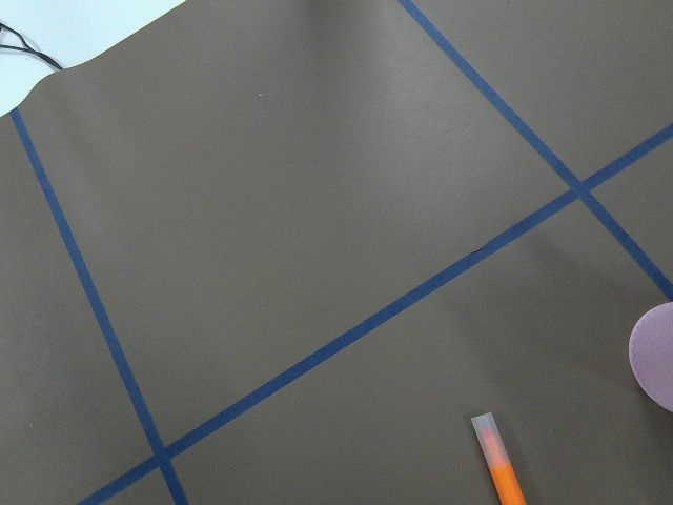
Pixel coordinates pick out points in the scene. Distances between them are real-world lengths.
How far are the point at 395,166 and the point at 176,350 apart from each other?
0.25 meters

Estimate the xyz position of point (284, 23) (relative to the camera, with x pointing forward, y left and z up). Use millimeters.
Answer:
(499, 53, 236)

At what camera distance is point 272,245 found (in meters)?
0.43

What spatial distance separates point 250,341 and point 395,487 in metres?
0.16

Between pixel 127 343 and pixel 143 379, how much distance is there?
0.04 meters

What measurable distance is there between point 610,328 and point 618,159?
5.64 inches

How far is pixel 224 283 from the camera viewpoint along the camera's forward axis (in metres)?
0.43

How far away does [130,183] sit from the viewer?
47.4 centimetres

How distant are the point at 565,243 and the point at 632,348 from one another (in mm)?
92

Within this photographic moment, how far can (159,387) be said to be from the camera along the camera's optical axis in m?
0.41

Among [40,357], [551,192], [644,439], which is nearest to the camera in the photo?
[644,439]

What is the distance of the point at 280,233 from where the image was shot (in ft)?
1.43

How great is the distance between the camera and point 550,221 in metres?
0.40

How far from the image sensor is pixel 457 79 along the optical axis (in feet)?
1.48

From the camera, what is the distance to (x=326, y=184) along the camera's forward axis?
44.2 cm

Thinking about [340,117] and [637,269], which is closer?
[637,269]

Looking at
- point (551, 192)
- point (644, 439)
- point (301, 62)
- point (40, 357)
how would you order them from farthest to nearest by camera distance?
1. point (301, 62)
2. point (40, 357)
3. point (551, 192)
4. point (644, 439)

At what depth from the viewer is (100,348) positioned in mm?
430

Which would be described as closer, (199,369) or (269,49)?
(199,369)

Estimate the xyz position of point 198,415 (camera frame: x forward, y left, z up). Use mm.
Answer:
(400, 113, -132)

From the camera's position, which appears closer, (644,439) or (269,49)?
(644,439)

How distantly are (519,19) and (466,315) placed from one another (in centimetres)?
28.7

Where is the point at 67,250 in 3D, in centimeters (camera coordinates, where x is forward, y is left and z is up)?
(46.4, 25.6, 0.4)
